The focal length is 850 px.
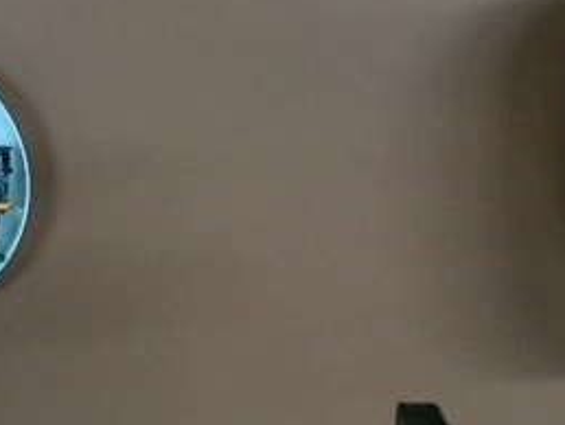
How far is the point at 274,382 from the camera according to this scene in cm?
60.0

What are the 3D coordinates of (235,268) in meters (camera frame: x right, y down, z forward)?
(-0.033, 0.036, 0.579)

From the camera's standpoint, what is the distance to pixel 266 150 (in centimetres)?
55.8

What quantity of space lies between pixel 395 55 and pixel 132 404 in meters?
0.298

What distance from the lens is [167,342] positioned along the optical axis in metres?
0.591

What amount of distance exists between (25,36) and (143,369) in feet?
0.790

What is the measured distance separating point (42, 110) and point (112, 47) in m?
0.064

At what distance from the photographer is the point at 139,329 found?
0.589 metres

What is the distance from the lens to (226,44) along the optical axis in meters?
0.540

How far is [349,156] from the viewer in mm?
560

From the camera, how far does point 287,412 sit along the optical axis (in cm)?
60.6

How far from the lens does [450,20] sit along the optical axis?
539 millimetres

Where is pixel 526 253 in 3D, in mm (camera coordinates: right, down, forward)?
(158, 24, 579)

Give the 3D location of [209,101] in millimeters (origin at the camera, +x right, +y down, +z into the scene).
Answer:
(-48, -73, 549)

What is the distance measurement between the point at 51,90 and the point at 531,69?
31.0 cm

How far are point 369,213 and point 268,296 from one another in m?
0.088

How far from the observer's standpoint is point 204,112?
1.808ft

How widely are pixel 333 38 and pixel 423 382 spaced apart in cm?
24.0
